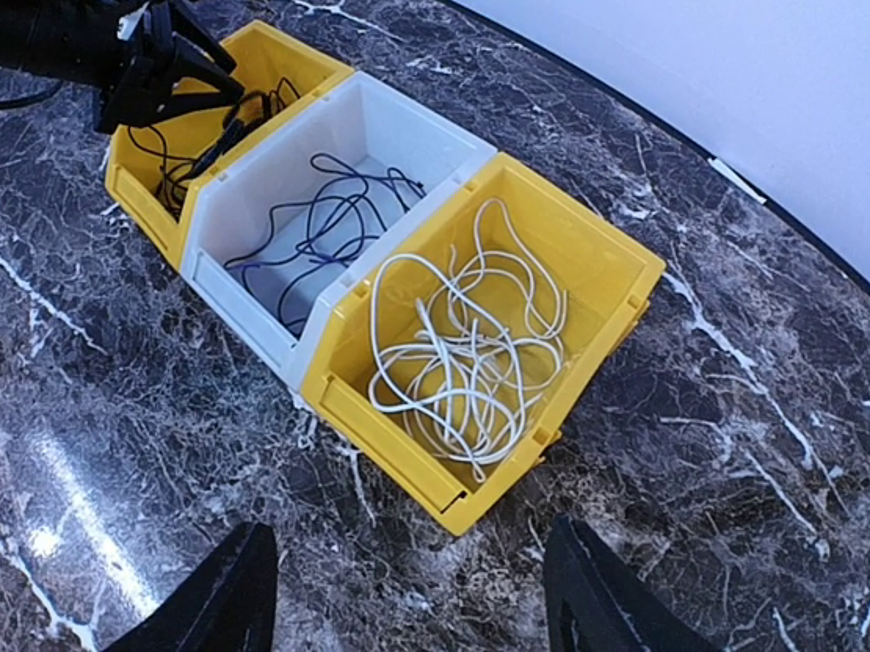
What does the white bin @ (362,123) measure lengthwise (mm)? 183mm
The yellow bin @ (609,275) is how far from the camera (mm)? 304mm
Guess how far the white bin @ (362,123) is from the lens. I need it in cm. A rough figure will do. 38cm
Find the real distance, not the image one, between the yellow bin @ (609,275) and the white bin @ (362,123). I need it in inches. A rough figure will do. 8in
